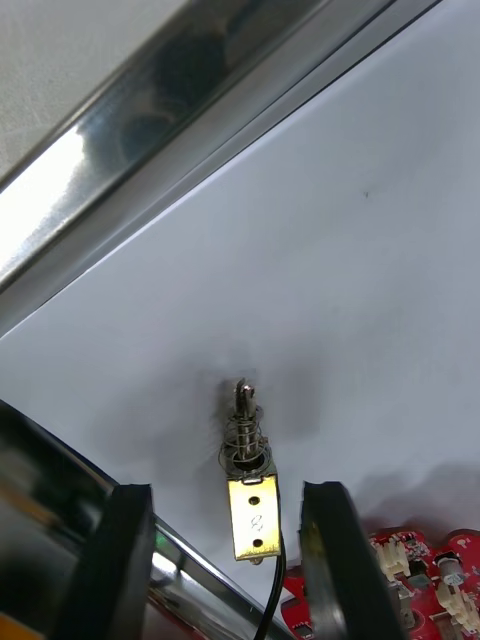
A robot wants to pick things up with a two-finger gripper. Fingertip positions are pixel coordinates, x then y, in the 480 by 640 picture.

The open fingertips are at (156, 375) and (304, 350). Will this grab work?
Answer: No

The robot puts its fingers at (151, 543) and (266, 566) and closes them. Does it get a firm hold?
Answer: No

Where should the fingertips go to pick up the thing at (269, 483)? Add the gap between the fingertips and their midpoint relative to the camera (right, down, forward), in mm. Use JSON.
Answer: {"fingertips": [[180, 470], [309, 447]], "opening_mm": 37, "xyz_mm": [4, 42, 110]}

